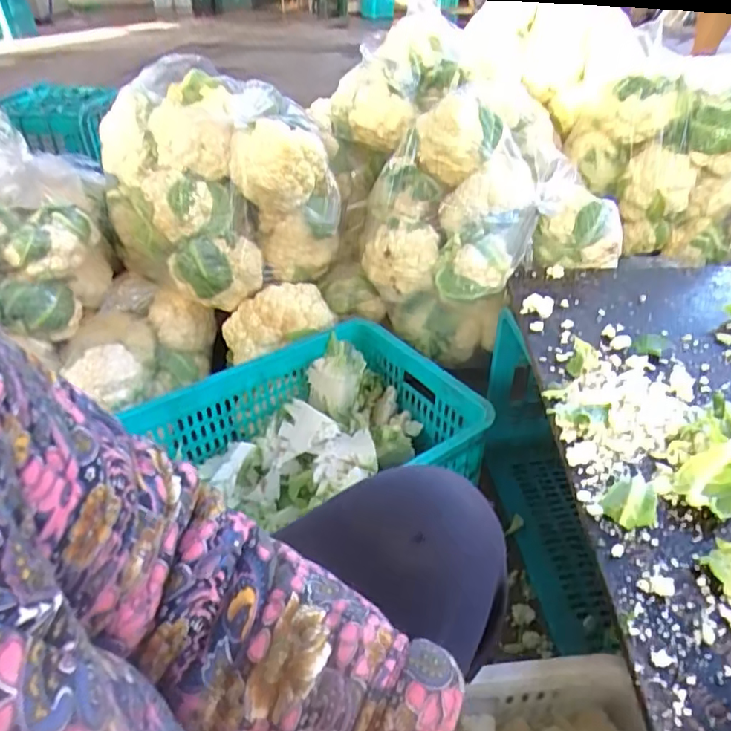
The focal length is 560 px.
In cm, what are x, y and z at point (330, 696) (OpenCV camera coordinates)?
(-1.8, 16.9, 28.5)

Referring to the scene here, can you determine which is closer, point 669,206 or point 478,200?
point 478,200

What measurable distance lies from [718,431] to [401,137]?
751 millimetres

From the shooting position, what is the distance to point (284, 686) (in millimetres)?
288

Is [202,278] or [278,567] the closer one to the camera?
[278,567]

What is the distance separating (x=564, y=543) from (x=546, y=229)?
0.52 metres

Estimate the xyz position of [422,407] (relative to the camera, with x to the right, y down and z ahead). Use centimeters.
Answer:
(9.4, 7.0, 92.7)

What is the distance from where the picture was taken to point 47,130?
1285 millimetres

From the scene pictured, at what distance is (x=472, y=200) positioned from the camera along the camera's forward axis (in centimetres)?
92.7

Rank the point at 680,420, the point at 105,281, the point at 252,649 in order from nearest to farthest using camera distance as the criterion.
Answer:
1. the point at 252,649
2. the point at 680,420
3. the point at 105,281

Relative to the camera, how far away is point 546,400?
2.245ft

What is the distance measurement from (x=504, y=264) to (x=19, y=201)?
0.82 metres

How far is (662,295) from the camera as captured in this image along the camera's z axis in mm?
885

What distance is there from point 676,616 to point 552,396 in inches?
10.92

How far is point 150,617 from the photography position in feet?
0.97

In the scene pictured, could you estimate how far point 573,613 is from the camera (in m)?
0.83

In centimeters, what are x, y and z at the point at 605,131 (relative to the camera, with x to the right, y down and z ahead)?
(47.4, -46.2, 110.2)

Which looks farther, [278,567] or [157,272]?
[157,272]

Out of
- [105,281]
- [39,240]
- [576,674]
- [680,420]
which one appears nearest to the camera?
[576,674]

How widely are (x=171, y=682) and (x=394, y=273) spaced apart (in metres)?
0.76

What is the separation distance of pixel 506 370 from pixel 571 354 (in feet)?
0.78

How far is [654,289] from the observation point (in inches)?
35.30

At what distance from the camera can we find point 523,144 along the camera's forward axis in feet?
3.39
